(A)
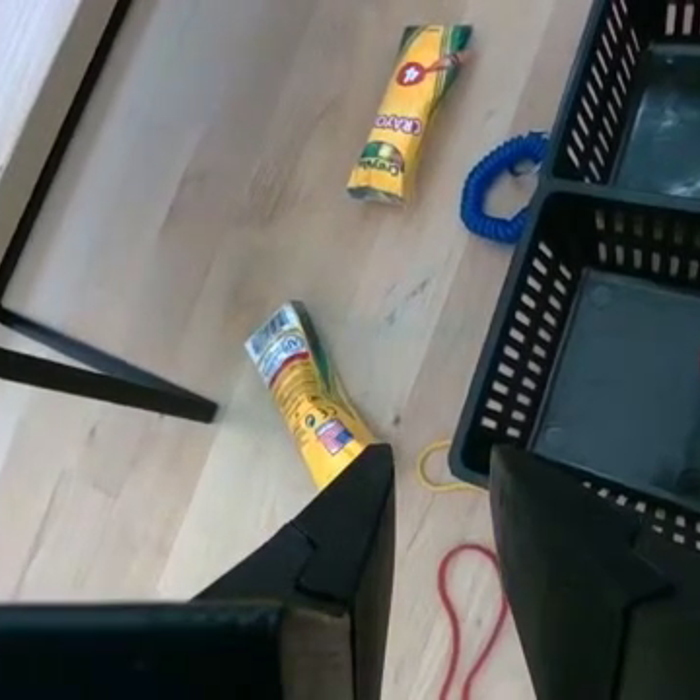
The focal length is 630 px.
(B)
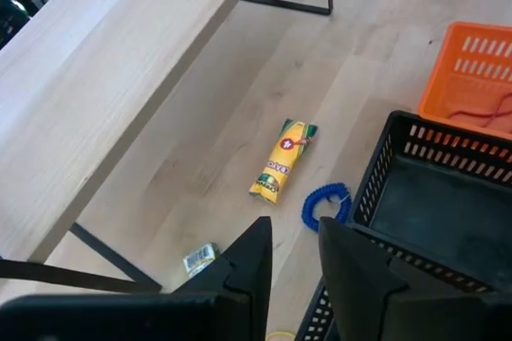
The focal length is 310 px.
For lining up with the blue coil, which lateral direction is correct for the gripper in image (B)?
right
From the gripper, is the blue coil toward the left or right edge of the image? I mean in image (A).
right
